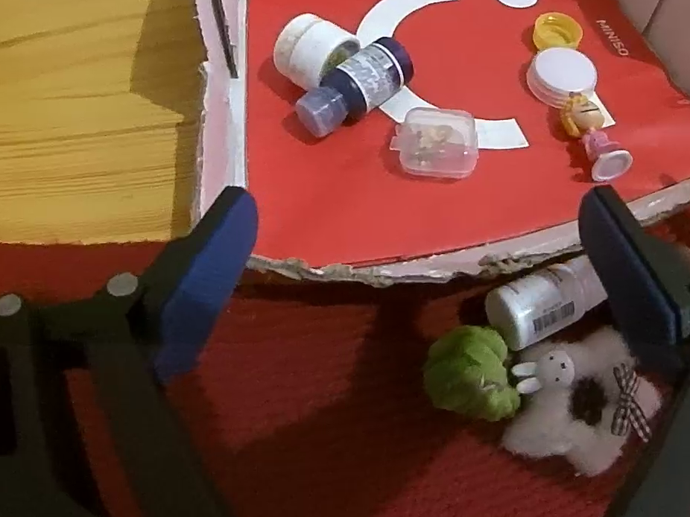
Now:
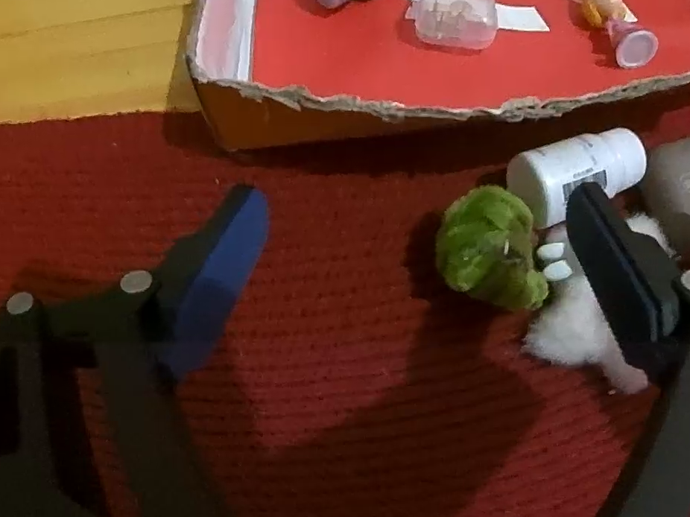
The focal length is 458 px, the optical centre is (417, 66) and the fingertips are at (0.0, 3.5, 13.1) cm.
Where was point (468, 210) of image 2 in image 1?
[451, 348]
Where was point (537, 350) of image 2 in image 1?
[511, 448]
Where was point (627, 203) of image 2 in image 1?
[596, 319]
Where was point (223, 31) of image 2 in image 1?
[218, 176]
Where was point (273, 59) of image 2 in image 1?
[266, 194]
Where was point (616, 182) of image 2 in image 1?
[584, 307]
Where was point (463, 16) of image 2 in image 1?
[445, 141]
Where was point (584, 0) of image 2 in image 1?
[563, 110]
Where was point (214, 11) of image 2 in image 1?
[209, 158]
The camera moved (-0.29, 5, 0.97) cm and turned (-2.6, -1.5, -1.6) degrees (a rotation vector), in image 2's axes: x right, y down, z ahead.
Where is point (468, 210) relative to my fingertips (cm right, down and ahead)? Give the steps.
Same point in image 1: (451, 348)
Lens distortion: too large to triangulate
Depth by eye ~ 13.5 cm
Right of the camera ~ 1.6 cm
Down from the camera ~ 4.4 cm
From the fingertips = (right, down, depth) - fingertips = (1.6, 4.4, 13.5) - (0.0, 3.5, 13.1) = (1.6, 0.9, 0.4) cm
Between the fingers? maybe
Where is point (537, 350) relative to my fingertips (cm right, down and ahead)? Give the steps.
Same point in image 1: (511, 448)
Lens distortion: too large to triangulate
Depth by eye ~ 12.3 cm
Right of the camera ~ 3.9 cm
Down from the camera ~ 9.1 cm
From the fingertips = (right, down, depth) - fingertips = (3.9, 9.1, 12.3) - (0.0, 3.5, 13.1) = (3.9, 5.6, -0.8) cm
Between the fingers? no
